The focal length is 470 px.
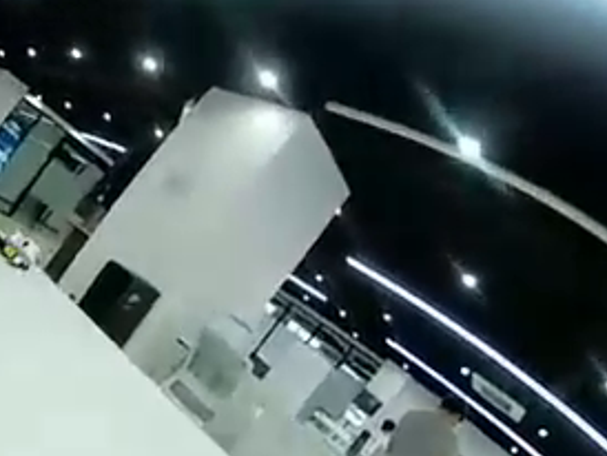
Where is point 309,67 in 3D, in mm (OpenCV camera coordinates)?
(93, -1183, 3290)

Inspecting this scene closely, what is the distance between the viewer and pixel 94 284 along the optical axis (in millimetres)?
2764

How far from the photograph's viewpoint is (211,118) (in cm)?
364.3

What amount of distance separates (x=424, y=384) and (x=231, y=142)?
11.430 feet

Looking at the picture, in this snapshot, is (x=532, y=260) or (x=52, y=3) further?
(x=52, y=3)

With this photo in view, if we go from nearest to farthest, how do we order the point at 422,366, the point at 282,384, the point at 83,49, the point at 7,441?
the point at 7,441
the point at 282,384
the point at 83,49
the point at 422,366

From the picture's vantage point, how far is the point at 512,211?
3262 mm

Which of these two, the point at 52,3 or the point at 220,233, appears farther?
the point at 52,3

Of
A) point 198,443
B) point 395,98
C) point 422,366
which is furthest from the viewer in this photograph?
point 422,366

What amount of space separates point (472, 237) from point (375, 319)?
207.5 centimetres

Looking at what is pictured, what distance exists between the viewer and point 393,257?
5.003 metres

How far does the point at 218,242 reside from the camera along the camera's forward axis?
311.4cm

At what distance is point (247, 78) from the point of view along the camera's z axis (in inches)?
148.88

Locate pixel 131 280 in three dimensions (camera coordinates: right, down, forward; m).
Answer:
(-1.048, 0.300, 2.718)

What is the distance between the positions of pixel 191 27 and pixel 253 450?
3348 millimetres

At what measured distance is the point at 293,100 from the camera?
372.8cm

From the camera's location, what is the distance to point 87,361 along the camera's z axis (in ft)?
2.969

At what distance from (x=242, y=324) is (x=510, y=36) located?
2304 millimetres

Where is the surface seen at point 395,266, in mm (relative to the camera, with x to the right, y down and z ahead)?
(1018, 386, 5119)

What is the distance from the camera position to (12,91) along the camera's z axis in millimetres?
5036

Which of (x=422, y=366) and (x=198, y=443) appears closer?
(x=198, y=443)

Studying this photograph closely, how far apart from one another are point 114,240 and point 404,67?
232.7 cm

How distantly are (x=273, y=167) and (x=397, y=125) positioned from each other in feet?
3.053
